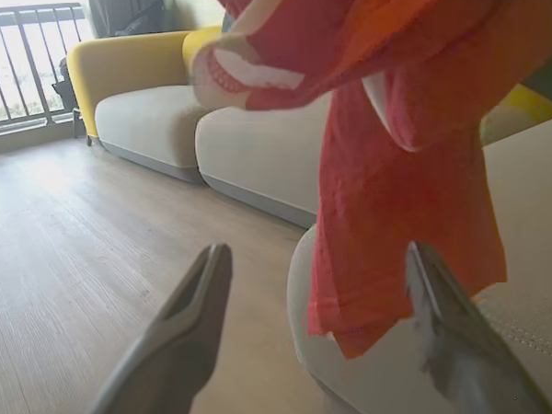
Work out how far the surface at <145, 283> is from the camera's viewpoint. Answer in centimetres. around 125.6 cm
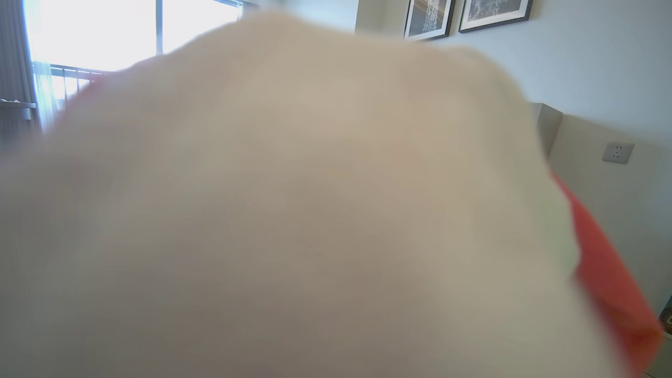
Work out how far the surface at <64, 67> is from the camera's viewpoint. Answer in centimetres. around 243.2 cm
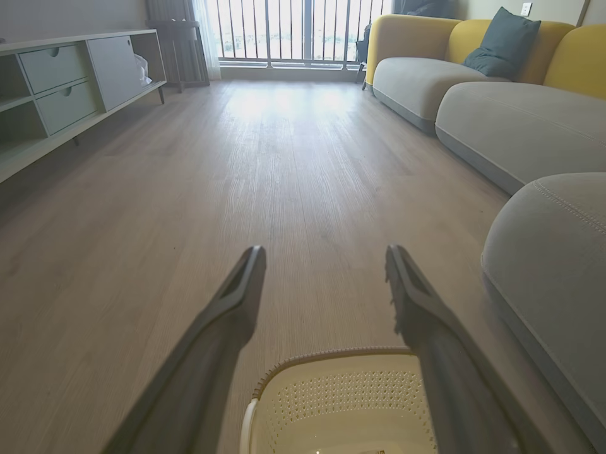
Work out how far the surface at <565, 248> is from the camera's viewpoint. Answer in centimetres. around 45.1 cm
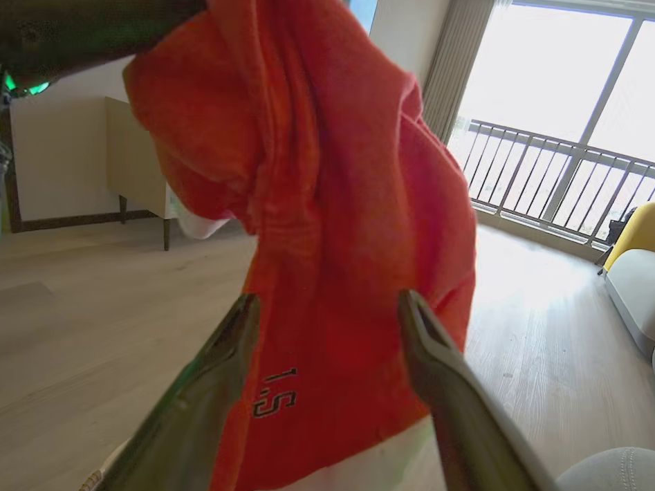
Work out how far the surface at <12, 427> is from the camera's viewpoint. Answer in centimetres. around 56.5 cm
